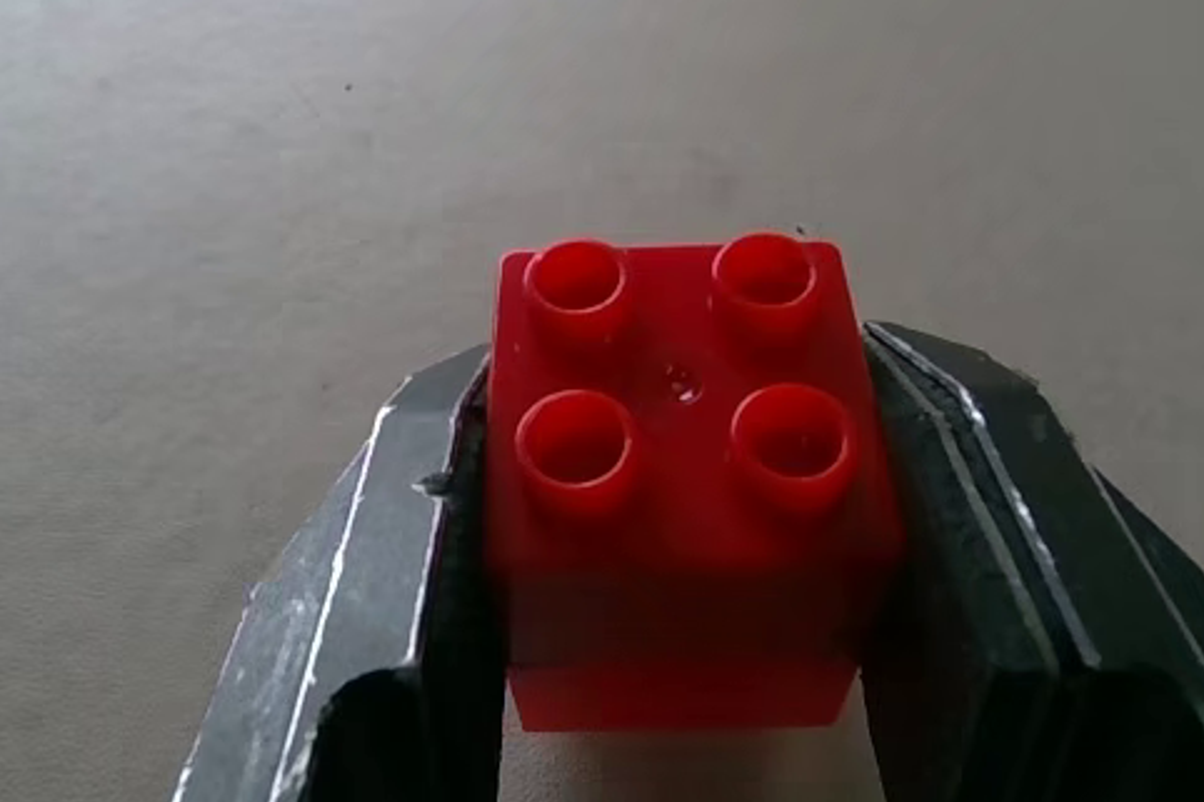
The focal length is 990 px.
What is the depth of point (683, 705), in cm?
8.4
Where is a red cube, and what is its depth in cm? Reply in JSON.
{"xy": [678, 460], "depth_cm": 7.3}
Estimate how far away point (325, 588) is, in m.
0.062
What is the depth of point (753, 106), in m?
0.155
